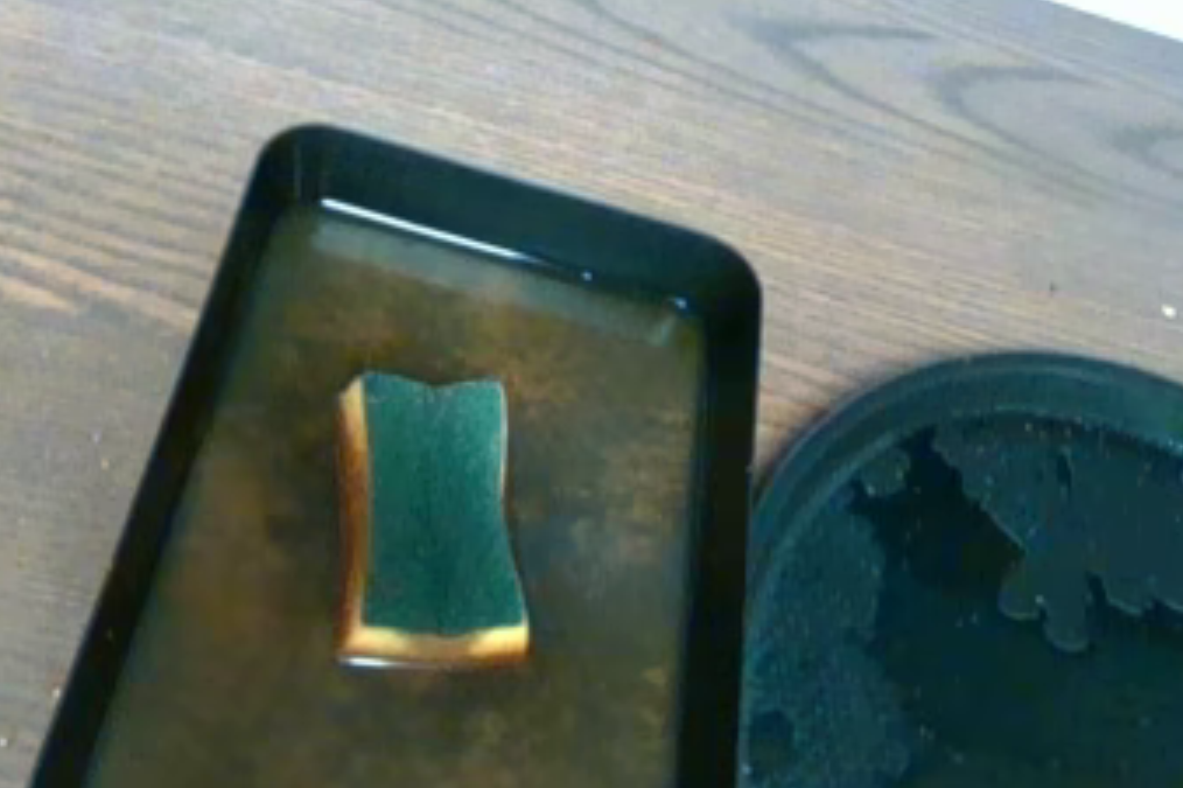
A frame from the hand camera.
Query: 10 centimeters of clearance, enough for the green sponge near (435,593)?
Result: Yes
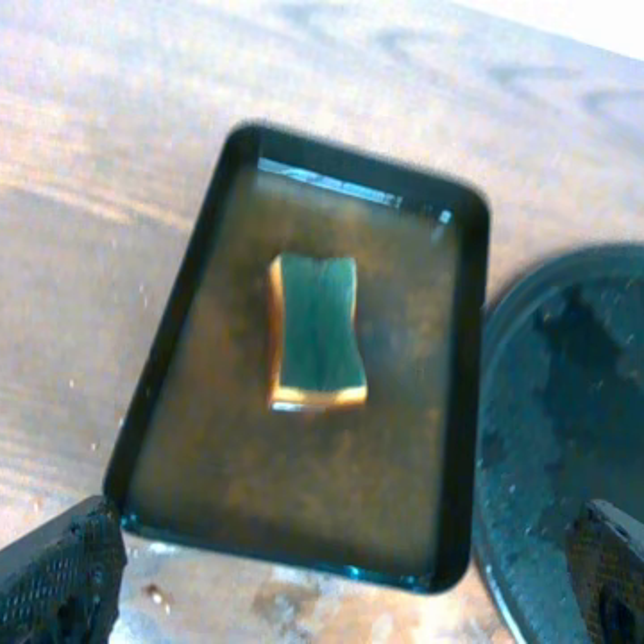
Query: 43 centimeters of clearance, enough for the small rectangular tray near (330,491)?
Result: Yes
